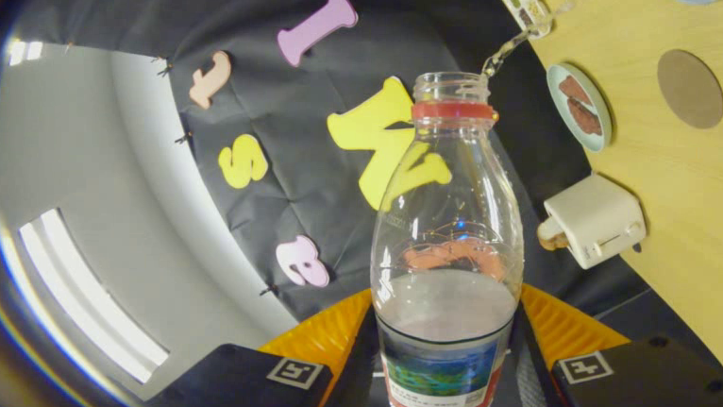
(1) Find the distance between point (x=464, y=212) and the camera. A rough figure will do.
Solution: 0.09 metres
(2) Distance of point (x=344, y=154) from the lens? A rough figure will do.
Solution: 0.97 metres
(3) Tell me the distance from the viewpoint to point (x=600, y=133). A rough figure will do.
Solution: 0.41 metres
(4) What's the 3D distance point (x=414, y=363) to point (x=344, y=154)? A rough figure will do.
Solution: 0.90 metres
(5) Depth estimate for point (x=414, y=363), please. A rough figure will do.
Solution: 0.11 metres
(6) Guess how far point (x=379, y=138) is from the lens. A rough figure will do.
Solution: 0.88 metres
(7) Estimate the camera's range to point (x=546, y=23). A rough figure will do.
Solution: 0.38 metres
